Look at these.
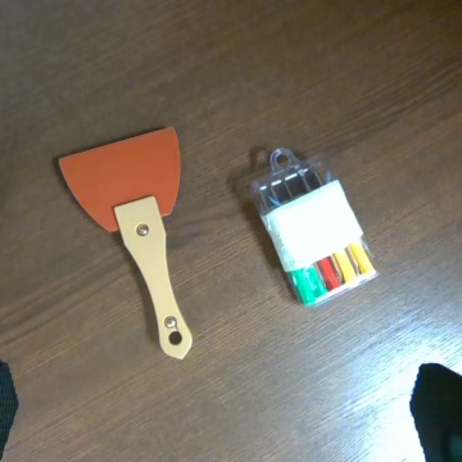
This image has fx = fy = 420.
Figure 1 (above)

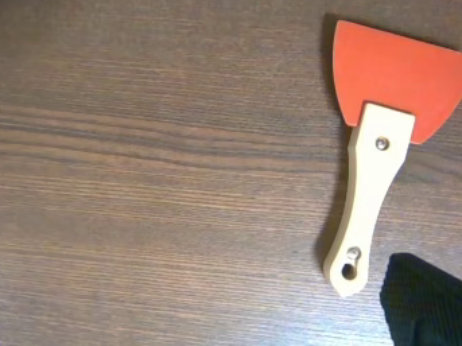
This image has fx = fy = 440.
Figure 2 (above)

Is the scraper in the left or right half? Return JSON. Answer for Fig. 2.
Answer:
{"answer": "right"}
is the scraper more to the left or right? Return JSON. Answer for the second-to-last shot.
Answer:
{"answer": "left"}
